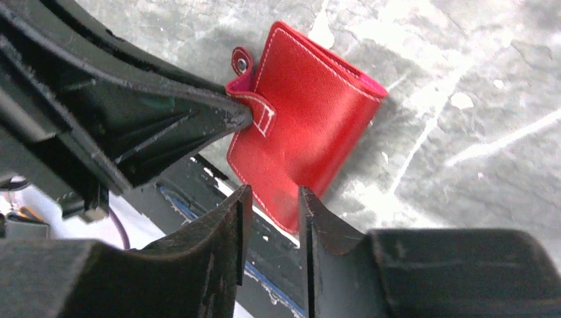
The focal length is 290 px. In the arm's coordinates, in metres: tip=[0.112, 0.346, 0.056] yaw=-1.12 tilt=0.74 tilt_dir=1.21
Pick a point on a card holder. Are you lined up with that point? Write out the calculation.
Card holder: pixel (312, 99)
Where the gripper would land if it went straight down: (294, 179)
Gap right in the picture ≈ 0.009 m
Gap up in the picture ≈ 0.046 m
Picture right, in the arm's axes = (cos(yaw), sin(yaw)) = (cos(-1.12), sin(-1.12)) = (0.436, -0.900)
Picture up, in the arm's axes = (-sin(yaw), cos(yaw)) = (0.900, 0.436)
Move = gap right × picture right + gap up × picture up = 0.009 × (0.436, -0.900) + 0.046 × (0.900, 0.436) = (0.045, 0.012) m
Goal = tip + move = (0.112, 0.346) + (0.045, 0.012) = (0.157, 0.358) m
Length of the move = √(0.045² + 0.012²) = 0.047 m
Lined up (within 0.02 m)? 0.047 ≥ 0.02, so no
